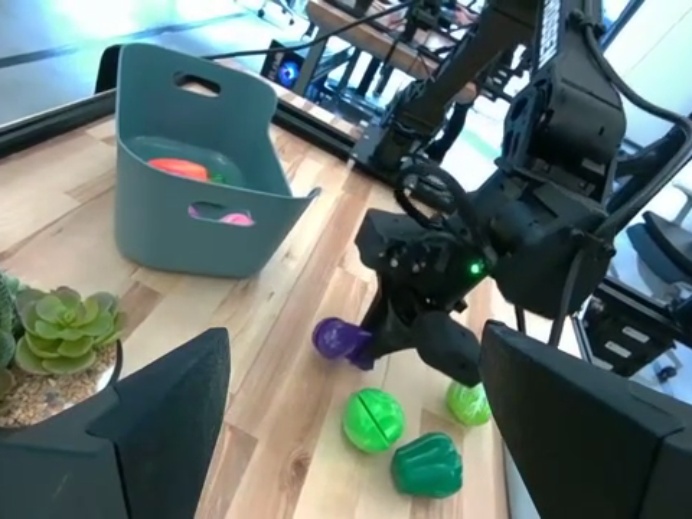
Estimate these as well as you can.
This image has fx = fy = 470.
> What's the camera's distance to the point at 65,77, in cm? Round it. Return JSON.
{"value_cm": 230}
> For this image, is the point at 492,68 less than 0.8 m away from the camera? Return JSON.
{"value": true}
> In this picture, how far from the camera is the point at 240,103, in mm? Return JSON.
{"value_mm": 595}
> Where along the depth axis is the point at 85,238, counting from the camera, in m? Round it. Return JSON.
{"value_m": 0.42}
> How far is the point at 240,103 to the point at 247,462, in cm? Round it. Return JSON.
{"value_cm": 44}
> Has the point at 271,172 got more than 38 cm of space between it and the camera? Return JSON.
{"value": true}
